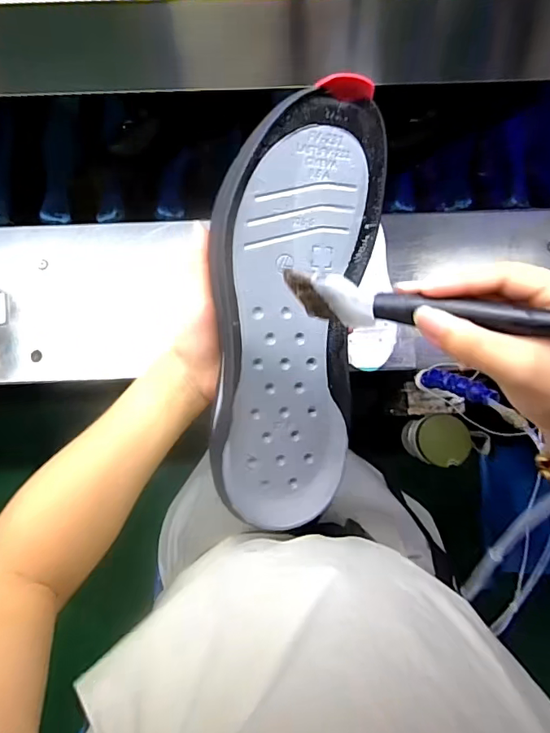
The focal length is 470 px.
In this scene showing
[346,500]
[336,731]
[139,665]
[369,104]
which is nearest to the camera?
[336,731]

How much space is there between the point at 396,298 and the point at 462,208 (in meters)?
0.596

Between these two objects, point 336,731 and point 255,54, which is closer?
point 336,731

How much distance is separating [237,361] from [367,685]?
18.9 cm

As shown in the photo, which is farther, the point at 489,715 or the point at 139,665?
the point at 139,665

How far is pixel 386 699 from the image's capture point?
0.191m

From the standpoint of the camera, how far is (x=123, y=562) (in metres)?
0.633

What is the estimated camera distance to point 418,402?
0.736 m

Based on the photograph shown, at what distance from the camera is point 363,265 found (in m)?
0.334

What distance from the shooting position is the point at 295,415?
354 mm

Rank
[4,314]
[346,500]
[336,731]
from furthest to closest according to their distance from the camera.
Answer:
[4,314] → [346,500] → [336,731]

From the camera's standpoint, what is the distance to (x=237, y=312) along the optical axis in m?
0.318

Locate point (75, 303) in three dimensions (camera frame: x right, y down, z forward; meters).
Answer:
(-0.309, -0.107, 0.707)

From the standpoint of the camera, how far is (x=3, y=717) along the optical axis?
9.71 inches

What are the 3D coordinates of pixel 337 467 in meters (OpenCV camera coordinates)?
(0.045, 0.068, 0.362)

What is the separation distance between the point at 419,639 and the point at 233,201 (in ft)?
0.829

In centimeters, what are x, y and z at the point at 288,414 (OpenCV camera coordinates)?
(0.9, 2.9, 35.2)

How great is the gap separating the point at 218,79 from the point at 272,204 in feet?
1.306

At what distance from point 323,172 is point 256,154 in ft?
0.169

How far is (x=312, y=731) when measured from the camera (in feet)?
0.602

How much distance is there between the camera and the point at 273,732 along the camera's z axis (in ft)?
0.615

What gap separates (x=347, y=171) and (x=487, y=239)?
19.11 inches
